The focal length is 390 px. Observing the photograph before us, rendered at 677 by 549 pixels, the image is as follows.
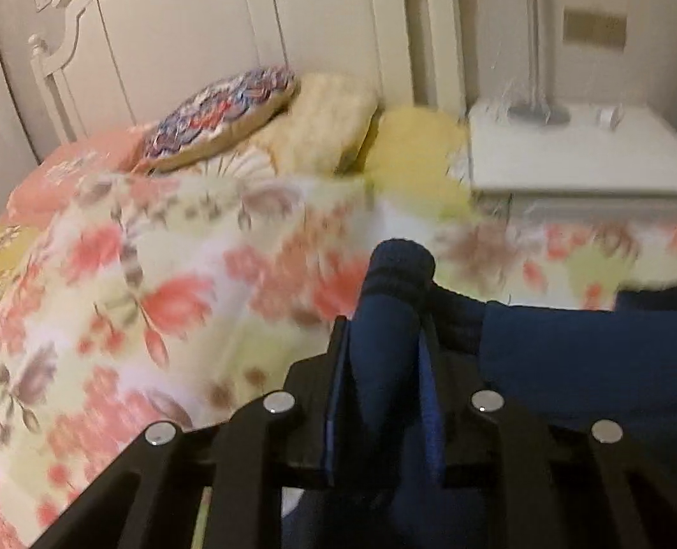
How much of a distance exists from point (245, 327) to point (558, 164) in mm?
641

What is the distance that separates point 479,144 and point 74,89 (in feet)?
4.668

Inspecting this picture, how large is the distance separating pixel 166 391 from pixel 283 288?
0.108m

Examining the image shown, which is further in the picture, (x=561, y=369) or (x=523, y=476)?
(x=561, y=369)

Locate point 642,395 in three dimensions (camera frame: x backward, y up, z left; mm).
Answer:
(-100, -45, -101)

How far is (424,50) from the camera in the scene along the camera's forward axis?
823 millimetres

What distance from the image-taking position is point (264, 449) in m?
0.068

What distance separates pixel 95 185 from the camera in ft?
1.288

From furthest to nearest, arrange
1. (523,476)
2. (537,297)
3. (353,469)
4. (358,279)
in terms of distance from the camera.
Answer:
(358,279) → (537,297) → (353,469) → (523,476)

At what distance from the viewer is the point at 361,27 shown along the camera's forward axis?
807mm

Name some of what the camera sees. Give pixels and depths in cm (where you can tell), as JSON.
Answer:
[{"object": "navy padded jacket", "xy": [672, 385]}, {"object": "white nightstand", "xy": [583, 156], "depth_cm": 62.9}, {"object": "flowered quilt", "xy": [131, 321], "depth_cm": 23.7}, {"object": "white headboard", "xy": [232, 3], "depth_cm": 82.2}]

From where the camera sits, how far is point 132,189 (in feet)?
1.174

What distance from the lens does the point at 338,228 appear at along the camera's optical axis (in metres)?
0.318

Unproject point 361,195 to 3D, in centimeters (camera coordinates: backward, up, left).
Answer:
(-34.4, 7.0, -2.0)

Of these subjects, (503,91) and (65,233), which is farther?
(503,91)

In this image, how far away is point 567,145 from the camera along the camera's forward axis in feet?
2.176

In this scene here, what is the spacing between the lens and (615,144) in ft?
2.085

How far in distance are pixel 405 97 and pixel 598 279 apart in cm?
79.9
